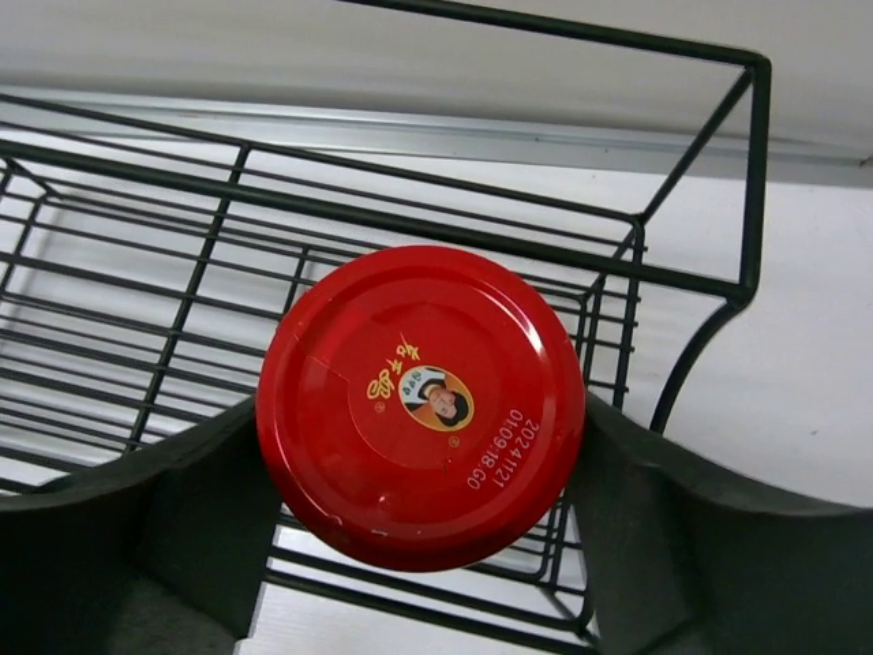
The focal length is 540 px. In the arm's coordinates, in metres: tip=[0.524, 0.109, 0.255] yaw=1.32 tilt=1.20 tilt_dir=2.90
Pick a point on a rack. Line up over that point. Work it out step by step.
Rack: at (168, 242)
Spot straight below the gripper: (427, 392)
Gap right in the image ≈ -0.222 m
Gap up in the image ≈ 0.162 m
Image right, in the arm's axes = (cos(yaw), sin(yaw)) = (cos(1.32), sin(1.32)) = (0.248, 0.969)
Image up, in the arm's axes = (-sin(yaw), cos(yaw)) = (-0.969, 0.248)
Move = gap right × image right + gap up × image up = -0.222 × (0.248, 0.969) + 0.162 × (-0.969, 0.248) = (-0.212, -0.175) m
New position = tip + move = (0.524, 0.109) + (-0.212, -0.175) = (0.312, -0.066) m
Distance to move = √((-0.212)² + (-0.175)²) = 0.275 m
Lined up already (within 0.02 m)? 0.275 ≥ 0.02, so no
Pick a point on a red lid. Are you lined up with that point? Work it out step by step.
Red lid: at (423, 396)
Spot straight below the gripper: (427, 392)
Gap right in the image ≈ 0.002 m
Gap up in the image ≈ -0.010 m
Image right, in the arm's axes = (cos(yaw), sin(yaw)) = (cos(1.32), sin(1.32)) = (0.248, 0.969)
Image up, in the arm's axes = (-sin(yaw), cos(yaw)) = (-0.969, 0.248)
Move = gap right × image right + gap up × image up = 0.002 × (0.248, 0.969) + (-0.010) × (-0.969, 0.248) = (0.010, -0.001) m
New position = tip + move = (0.524, 0.109) + (0.010, -0.001) = (0.534, 0.108) m
Distance to move = √(0.010² + (-0.001)²) = 0.010 m
Lined up (within 0.02 m)? 0.010 < 0.02, so yes
